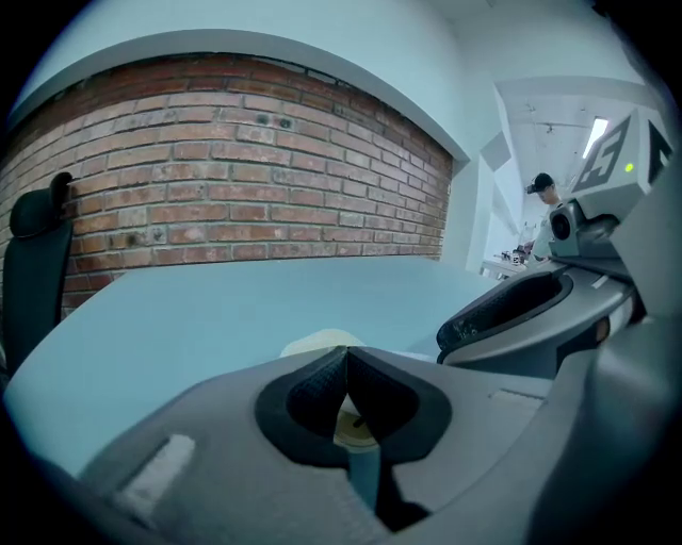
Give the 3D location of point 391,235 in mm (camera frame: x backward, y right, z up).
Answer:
(-730, 230, 153)

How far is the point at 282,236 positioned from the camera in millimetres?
486

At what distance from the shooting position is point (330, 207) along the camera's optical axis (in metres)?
0.541

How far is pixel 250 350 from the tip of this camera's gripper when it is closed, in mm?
124

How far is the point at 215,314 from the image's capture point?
7.65 inches

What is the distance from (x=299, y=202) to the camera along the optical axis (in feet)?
1.584

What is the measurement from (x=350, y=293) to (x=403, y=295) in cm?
12.0

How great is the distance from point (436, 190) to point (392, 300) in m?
0.879

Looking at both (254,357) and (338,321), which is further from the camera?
(338,321)

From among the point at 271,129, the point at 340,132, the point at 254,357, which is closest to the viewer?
the point at 254,357

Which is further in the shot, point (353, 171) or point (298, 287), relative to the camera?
point (353, 171)

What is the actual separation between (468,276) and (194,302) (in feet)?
2.731

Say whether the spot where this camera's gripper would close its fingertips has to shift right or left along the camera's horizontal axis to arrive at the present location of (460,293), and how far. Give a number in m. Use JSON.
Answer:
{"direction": "right", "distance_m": 0.310}

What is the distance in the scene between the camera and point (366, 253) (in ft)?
2.232

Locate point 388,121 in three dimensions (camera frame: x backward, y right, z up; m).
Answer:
(-0.544, 0.200, 0.645)

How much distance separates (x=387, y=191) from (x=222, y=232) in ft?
2.103

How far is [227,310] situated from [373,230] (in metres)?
0.596

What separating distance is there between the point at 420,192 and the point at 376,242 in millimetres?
397

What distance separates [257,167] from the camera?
15.19 inches

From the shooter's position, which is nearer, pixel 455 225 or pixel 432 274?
pixel 432 274

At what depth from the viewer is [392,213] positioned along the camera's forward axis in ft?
2.288

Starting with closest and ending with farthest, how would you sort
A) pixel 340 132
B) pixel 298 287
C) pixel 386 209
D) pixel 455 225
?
1. pixel 298 287
2. pixel 340 132
3. pixel 386 209
4. pixel 455 225

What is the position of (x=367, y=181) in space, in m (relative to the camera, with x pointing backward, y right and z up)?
(-0.583, 0.096, 0.343)

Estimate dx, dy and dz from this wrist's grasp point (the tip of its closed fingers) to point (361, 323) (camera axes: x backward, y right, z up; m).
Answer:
(-0.116, 0.020, -0.027)

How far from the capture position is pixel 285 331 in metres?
0.192

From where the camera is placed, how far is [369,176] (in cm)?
58.1

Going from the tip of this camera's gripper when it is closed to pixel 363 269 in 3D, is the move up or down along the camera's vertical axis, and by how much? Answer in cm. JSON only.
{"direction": "up", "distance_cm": 4.8}
